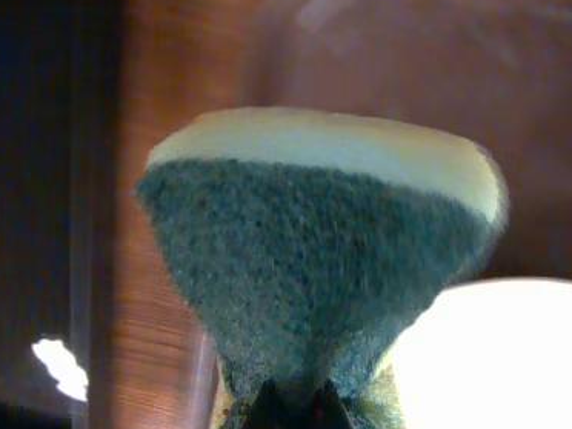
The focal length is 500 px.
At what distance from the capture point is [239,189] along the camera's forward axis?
0.07 metres

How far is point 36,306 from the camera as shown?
0.26m

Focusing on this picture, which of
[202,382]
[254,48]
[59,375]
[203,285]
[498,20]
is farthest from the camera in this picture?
[59,375]

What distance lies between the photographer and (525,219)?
196 millimetres

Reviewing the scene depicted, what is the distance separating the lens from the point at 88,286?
25.1 cm

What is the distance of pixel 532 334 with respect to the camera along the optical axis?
7.53 inches

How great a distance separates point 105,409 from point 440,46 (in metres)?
0.24

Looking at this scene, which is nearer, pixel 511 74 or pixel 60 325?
pixel 511 74

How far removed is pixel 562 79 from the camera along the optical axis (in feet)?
0.60

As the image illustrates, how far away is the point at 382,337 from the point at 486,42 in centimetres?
14.7

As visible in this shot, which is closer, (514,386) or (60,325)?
(514,386)

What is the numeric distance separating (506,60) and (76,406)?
10.53 inches

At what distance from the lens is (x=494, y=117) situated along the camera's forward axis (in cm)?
19.1

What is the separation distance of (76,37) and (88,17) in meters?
0.01

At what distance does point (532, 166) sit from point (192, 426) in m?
0.20

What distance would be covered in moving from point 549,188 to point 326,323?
0.15 metres

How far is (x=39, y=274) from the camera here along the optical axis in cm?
25.7

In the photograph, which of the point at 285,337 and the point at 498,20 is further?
the point at 498,20

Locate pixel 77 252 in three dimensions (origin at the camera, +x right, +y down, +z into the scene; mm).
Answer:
(-102, 19, 249)

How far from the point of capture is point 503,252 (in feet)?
0.66

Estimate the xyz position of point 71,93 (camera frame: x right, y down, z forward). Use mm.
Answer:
(-98, -56, 233)

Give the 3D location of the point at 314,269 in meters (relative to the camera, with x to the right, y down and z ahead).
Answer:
(0.004, 0.009, 0.077)

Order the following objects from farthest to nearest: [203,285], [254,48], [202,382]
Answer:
[202,382]
[254,48]
[203,285]
